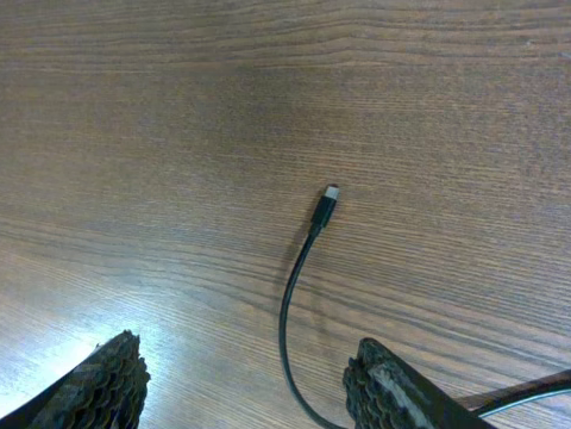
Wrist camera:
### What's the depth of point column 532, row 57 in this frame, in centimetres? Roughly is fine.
approximately 21 centimetres

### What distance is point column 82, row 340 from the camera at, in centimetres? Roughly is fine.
approximately 32 centimetres

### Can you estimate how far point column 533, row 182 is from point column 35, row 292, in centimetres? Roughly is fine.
approximately 40 centimetres

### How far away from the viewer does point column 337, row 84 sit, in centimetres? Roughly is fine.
approximately 25 centimetres

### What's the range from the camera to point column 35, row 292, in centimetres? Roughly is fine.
approximately 35 centimetres

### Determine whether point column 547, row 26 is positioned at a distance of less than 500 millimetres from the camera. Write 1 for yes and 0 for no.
1

